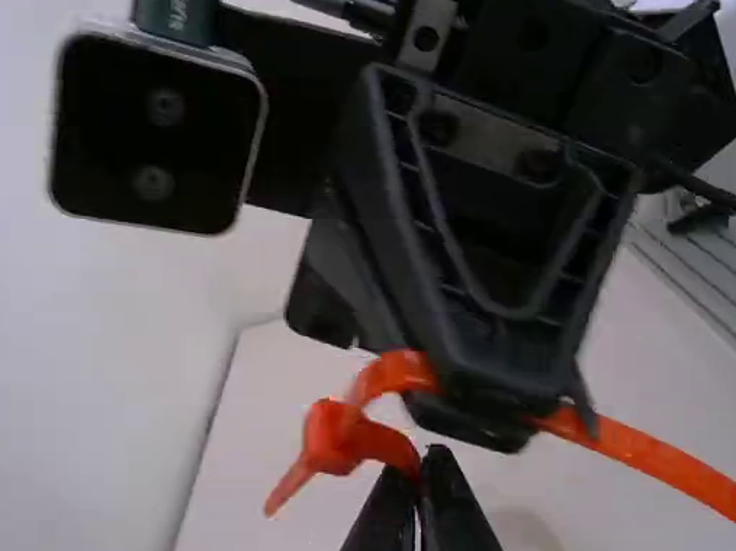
Operator: farther from camera: the surface at (77,7) or the surface at (39,144)?
Robot: surface at (77,7)
Operator: Compared to the surface at (418,79), how much farther from the lens is the surface at (51,421) (cm)? Number only.
Robot: 42.0
Operator: Estimate the camera's range to the surface at (231,512). [cm] Number only.
Robot: 64.8
Operator: Check: the surface at (96,247) nearer than 140 cm to camera? Yes or no?
Robot: Yes
Operator: The surface at (137,353) — depth (cm)? Number only.
Robot: 70.2
